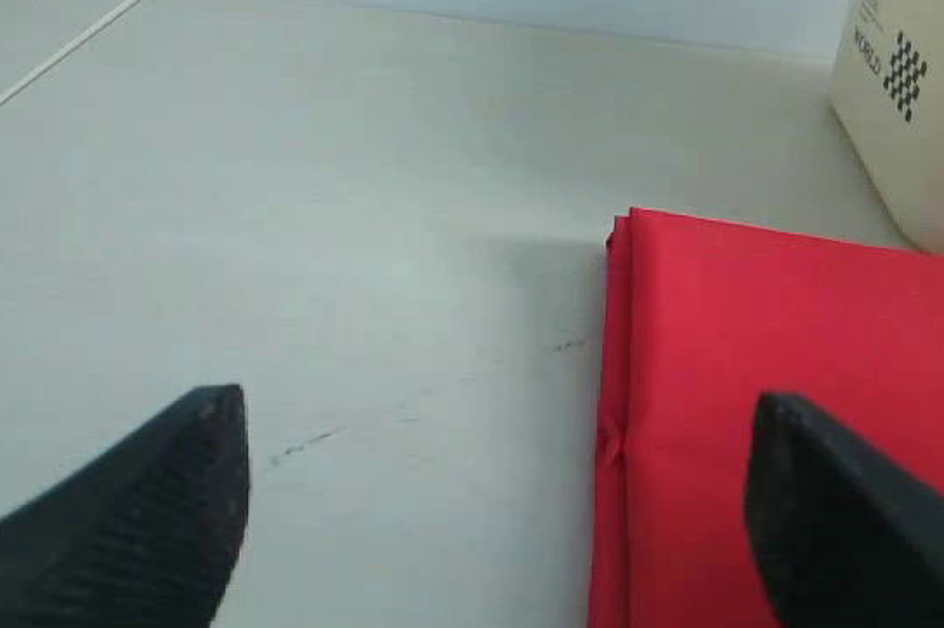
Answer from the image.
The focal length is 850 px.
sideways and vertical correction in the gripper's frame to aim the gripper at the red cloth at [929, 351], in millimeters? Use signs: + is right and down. (+176, +104)
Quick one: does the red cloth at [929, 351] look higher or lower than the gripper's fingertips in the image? higher
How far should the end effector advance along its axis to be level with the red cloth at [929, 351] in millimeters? 215
